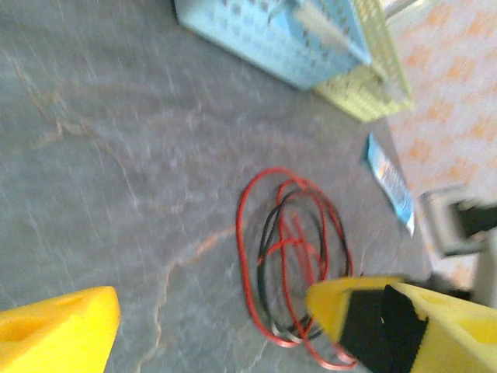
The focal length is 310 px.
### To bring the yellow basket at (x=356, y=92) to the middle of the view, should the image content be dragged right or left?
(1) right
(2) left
2

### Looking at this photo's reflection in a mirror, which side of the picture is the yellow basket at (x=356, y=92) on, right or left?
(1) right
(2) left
2

